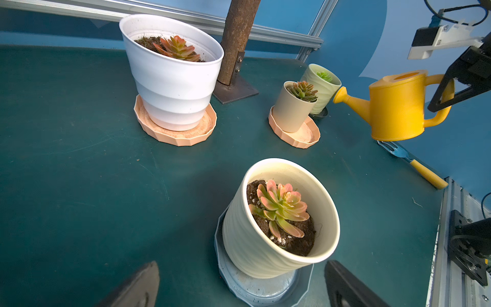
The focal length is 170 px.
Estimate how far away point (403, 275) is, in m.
0.28
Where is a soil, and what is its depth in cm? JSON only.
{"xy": [299, 246], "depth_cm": 17.1}
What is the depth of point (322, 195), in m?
0.18
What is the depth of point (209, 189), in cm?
25.1
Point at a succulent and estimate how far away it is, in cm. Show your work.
Position in the image: (280, 199)
Endpoints: (269, 222), (299, 193)
Size in the image = √((299 - 269)² + (222 - 193)²) = 42 px
Actual size ≈ 4.3 cm
Depth = focal length · actual size / size in the image = 170 · 4.3 / 42 = 17.4 cm
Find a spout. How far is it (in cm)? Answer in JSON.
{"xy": [360, 105], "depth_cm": 42.3}
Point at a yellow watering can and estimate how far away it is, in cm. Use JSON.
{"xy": [392, 112], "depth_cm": 36.4}
